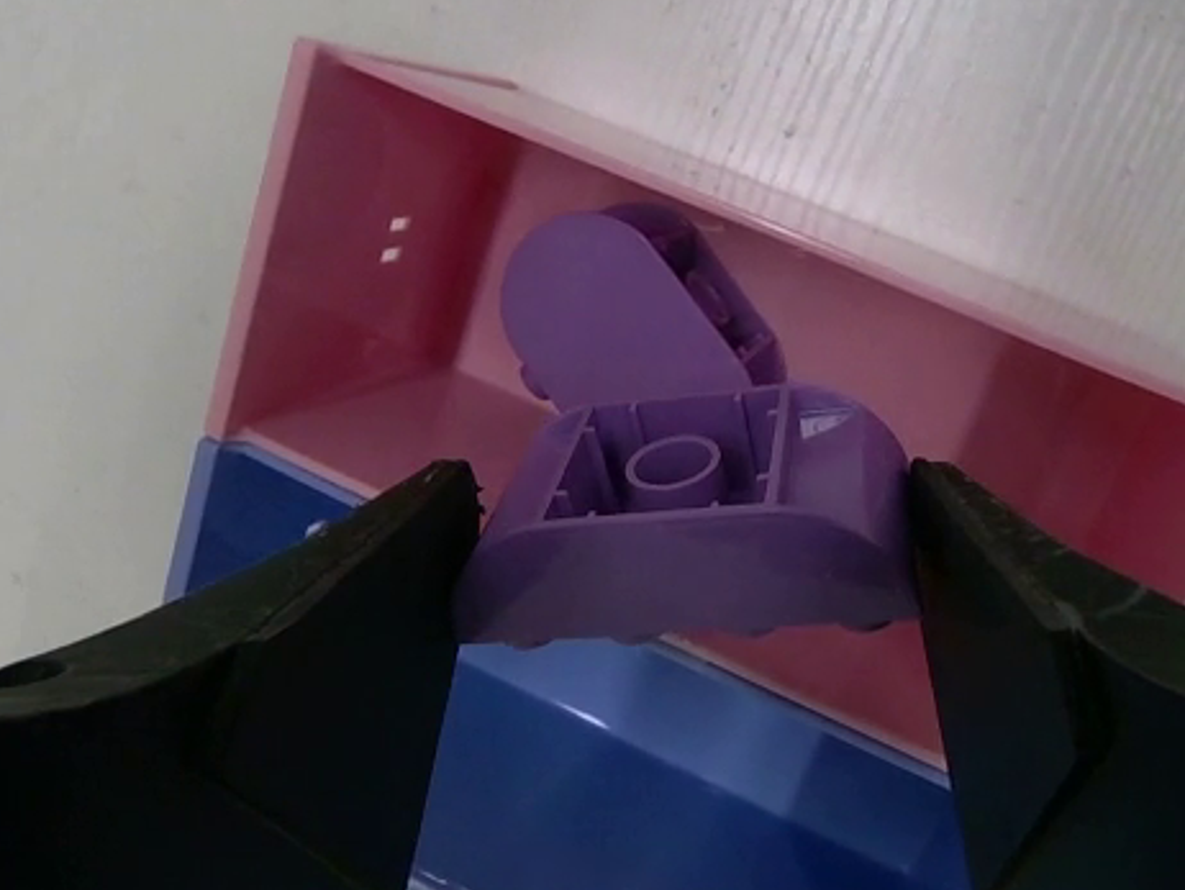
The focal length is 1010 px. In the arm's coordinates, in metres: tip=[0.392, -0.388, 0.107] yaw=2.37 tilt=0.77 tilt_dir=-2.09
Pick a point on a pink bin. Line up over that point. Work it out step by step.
Pink bin: at (368, 357)
Going straight down, the gripper lands at: (686, 482)
Gap right in the image ≈ -0.086 m
Gap up in the image ≈ 0.011 m
Image right, in the arm's axes = (cos(yaw), sin(yaw)) = (cos(2.37), sin(2.37)) = (-0.717, 0.697)
Image up, in the arm's axes = (-sin(yaw), cos(yaw)) = (-0.697, -0.717)
Move = gap right × image right + gap up × image up = -0.086 × (-0.717, 0.697) + 0.011 × (-0.697, -0.717) = (0.054, -0.068) m
Goal = tip + move = (0.392, -0.388) + (0.054, -0.068) = (0.446, -0.456) m
Distance to move = √(0.054² + (-0.068)²) = 0.087 m
Lined up already (within 0.02 m)? 0.087 ≥ 0.02, so no
